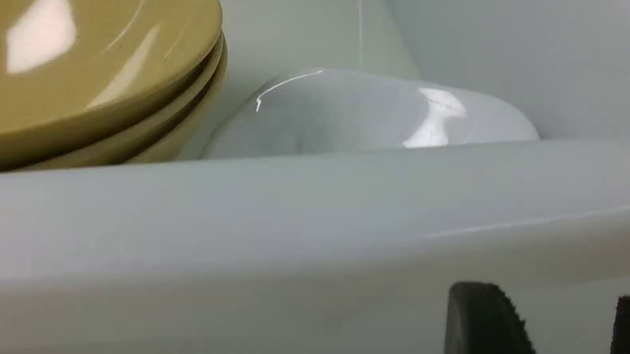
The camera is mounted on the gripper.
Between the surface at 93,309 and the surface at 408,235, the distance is 5.3 cm.
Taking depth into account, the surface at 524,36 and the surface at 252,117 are 12.1 cm apart.
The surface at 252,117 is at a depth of 28.7 cm.
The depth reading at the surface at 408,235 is 12.3 cm.
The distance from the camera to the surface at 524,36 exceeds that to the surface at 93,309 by 18.9 cm.
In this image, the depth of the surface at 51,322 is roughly 11.7 cm.
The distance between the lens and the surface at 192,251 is 11.8 cm.
